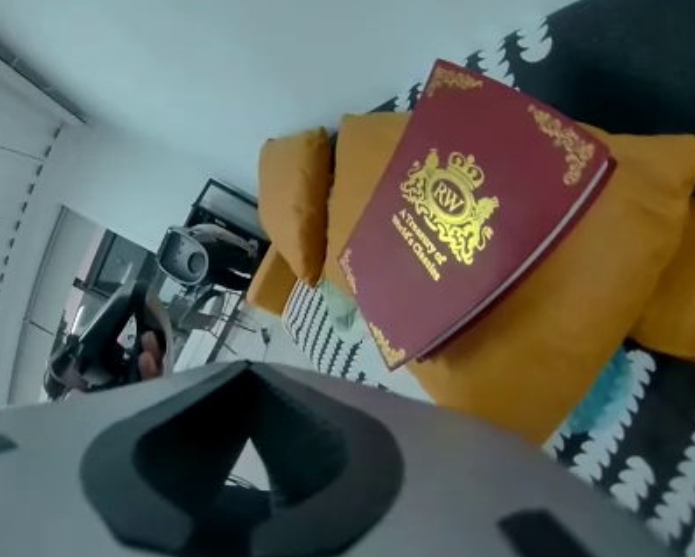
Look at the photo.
The surface at 343,310 or the surface at 170,256, which one's closer? Reply in plain English.
Answer:
Of the surface at 170,256 and the surface at 343,310, the lower depth value goes to the surface at 343,310.
how far is it the surface at 93,211 to the surface at 324,310
Reply in plain English.
Answer:
From the surface at 93,211 to the surface at 324,310 it is 2.89 meters.
whether the surface at 216,223 is farther from the viewer than the surface at 168,242
Answer:
yes
which is nearer, the surface at 25,111 or the surface at 93,211
Reply in plain English.
Answer:
Of the surface at 93,211 and the surface at 25,111, the one nearer the lens is the surface at 25,111.
What depth would a depth sensor at the camera report for the surface at 324,310? Reply in plain English.
Answer:
The surface at 324,310 appears at a camera distance of 0.89 meters.
